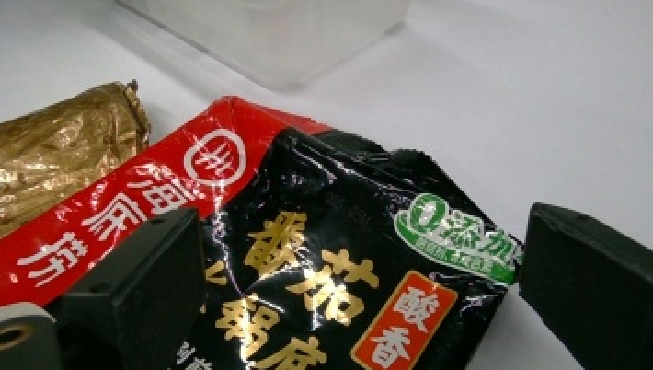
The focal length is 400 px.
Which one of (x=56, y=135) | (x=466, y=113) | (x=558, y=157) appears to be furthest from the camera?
(x=466, y=113)

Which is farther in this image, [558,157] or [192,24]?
[192,24]

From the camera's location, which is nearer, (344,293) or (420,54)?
(344,293)

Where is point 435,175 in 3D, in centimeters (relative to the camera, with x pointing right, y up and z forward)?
(4.0, 0.3, 14.7)

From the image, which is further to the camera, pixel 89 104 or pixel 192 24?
pixel 192 24

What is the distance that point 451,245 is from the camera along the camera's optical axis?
0.401 ft

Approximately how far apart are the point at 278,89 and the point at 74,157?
0.115m

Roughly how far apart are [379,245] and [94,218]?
97 mm

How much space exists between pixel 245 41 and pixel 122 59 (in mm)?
105

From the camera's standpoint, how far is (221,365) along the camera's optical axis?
110 millimetres

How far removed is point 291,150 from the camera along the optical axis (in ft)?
0.502

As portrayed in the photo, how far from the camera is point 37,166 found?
160 mm

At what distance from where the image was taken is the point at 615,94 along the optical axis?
22.9cm

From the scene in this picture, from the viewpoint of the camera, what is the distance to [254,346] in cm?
11.4

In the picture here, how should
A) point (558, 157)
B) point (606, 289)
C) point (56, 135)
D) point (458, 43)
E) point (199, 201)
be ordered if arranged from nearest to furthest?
1. point (606, 289)
2. point (199, 201)
3. point (56, 135)
4. point (558, 157)
5. point (458, 43)

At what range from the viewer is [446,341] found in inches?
4.22

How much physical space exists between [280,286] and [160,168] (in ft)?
0.230

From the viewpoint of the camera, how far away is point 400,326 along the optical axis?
0.112m

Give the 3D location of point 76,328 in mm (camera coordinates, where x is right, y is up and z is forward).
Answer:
(-38, -22, 59)

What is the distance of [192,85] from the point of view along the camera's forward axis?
0.801ft

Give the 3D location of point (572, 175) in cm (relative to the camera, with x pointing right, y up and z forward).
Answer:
(11.7, 0.4, 18.9)

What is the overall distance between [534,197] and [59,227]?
190mm
